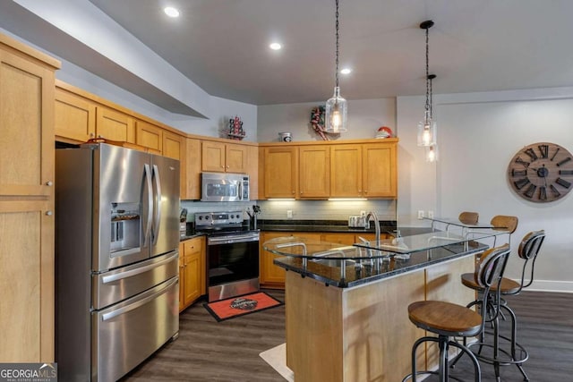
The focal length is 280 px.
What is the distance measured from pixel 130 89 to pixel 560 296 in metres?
6.35

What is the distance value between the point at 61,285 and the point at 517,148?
231 inches

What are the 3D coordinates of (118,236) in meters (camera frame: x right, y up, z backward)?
(-1.34, -0.36, -2.26)

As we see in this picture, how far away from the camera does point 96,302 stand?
6.66 ft

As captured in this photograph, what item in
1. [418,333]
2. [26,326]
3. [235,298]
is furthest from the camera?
[235,298]

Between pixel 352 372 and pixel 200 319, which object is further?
pixel 200 319

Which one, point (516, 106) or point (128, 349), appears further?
point (516, 106)

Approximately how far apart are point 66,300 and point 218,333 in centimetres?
147

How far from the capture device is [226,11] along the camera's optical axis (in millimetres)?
2406

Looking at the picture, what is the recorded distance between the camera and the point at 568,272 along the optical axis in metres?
4.28

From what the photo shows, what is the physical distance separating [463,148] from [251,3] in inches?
154

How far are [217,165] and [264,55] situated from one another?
172cm

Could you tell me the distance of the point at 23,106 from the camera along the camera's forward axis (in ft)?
5.33

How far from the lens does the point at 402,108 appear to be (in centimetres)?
456

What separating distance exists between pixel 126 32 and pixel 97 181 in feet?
5.18

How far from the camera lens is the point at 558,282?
429 centimetres

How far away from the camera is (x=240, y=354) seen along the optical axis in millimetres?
2590

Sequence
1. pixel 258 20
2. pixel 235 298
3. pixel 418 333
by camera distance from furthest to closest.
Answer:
pixel 235 298
pixel 258 20
pixel 418 333

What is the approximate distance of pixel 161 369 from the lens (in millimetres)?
2371

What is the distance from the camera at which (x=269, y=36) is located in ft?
9.15

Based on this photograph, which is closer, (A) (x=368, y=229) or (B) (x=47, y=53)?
(B) (x=47, y=53)

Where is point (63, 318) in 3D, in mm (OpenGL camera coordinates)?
(-1620, -928, -2055)

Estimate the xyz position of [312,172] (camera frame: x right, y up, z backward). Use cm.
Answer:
(42, 30, -451)
